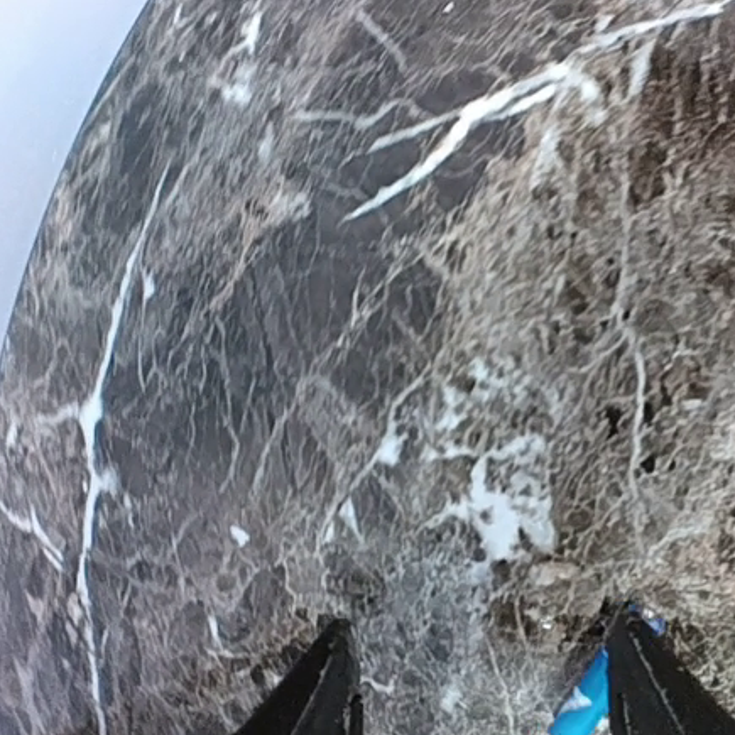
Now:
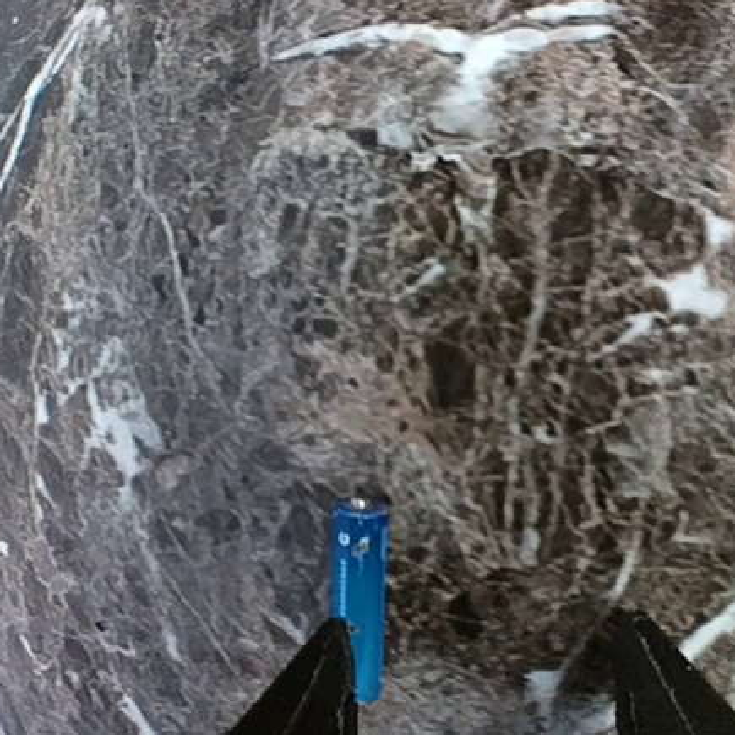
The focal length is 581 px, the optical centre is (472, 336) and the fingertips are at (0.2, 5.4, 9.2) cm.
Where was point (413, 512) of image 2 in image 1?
out of view
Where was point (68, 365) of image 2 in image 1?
[455, 429]
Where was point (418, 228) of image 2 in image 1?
out of view
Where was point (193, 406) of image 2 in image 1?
[606, 531]
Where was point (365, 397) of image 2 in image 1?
out of view
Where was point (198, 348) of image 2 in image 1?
[635, 489]
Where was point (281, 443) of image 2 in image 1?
[678, 588]
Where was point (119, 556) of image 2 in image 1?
[433, 613]
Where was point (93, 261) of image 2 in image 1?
[533, 350]
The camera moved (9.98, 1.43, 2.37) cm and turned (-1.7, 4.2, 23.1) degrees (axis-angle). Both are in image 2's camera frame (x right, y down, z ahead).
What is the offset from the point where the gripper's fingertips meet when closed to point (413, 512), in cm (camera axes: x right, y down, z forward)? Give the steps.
Match in image 1: out of view, so can't triangulate
Estimated depth ≈ 10.4 cm
Right of the camera ≈ -1.1 cm
Down from the camera ≈ 3.3 cm
Offset = (right, down, depth) - fingertips = (-1.1, 3.3, 10.4) - (0.2, 5.4, 9.2) = (-1.3, -2.1, 1.2) cm
Would the fingertips close on that exact spot? no
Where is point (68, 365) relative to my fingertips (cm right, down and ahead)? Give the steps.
Match in image 1: (455, 429)
Lens distortion: too large to triangulate
Estimated depth ≈ 12.7 cm
Right of the camera ≈ -10.6 cm
Down from the camera ≈ 0.8 cm
Offset = (right, down, depth) - fingertips = (-10.6, 0.8, 12.7) - (0.2, 5.4, 9.2) = (-10.8, -4.6, 3.5) cm
Would the fingertips close on that exact spot? no
